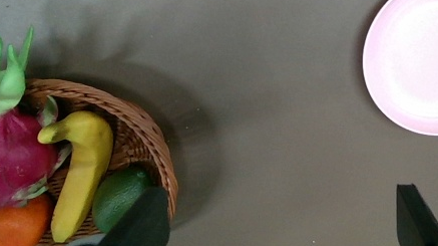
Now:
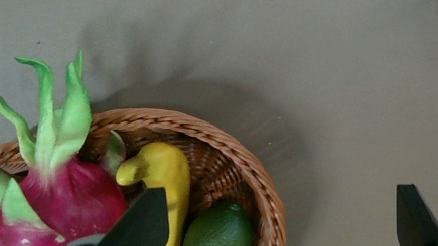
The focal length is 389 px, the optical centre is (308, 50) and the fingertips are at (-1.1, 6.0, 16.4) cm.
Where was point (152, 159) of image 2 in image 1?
[72, 126]
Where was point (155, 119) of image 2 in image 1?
[85, 94]
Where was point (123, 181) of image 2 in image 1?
[42, 140]
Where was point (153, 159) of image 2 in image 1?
[74, 126]
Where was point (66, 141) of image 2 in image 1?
[3, 99]
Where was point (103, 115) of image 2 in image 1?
[43, 82]
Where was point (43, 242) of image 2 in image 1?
out of view
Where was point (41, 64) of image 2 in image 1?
out of view
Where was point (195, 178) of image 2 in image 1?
[118, 143]
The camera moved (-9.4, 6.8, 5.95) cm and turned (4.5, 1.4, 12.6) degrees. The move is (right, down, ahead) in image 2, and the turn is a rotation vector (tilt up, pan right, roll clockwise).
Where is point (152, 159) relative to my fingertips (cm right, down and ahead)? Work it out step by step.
Same point in image 1: (72, 126)
Lens distortion: small
Corrected for the turn = (72, 126) rotated by (-4.5, -1.4, -12.6) degrees = (80, 213)
Disparity in x = 80 - 152 = -72 px
Pixels from centre = 80 - 308 = -228 px
Depth = (focal length * move right - pixels from centre * move ahead) / disparity = (389 * (-9.4) - (-228) * 5.95) / (-72) = (-3656.6 - (-1356.6)) / (-72) = -2300 / (-72) = 31.9 cm
Right of the camera = (x - centre x) * depth / focal length = (152 - 308) * 31.9 / 389 = -12.8 cm
Down from the camera = (y - centre y) * depth / focal length = (159 - 50) * 31.9 / 389 = 8.9 cm
From the fingertips = (right, down, depth) - fingertips = (-12.8, 8.9, 31.9) - (-1.1, 6.0, 16.4) = (-11.7, 2.9, 15.5) cm
Between the fingers? no
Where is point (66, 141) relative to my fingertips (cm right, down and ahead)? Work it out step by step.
Same point in image 1: (3, 99)
Lens distortion: small
Corrected for the turn = (3, 99) rotated by (-4.5, -1.4, -12.6) degrees = (3, 201)
Disparity in x = 3 - 66 = -63 px
Pixels from centre = 3 - 308 = -305 px
Depth = (focal length * move right - pixels from centre * move ahead) / disparity = (389 * (-9.4) - (-305) * 5.95) / (-63) = (-3656.6 - (-1814.75)) / (-63) = -1841.85 / (-63) = 29.2 cm
Right of the camera: about -18.4 cm
Down from the camera: about 6.9 cm
From the fingertips = (right, down, depth) - fingertips = (-18.4, 6.9, 29.2) - (-1.1, 6.0, 16.4) = (-17.3, 0.9, 12.8) cm
Between the fingers? no
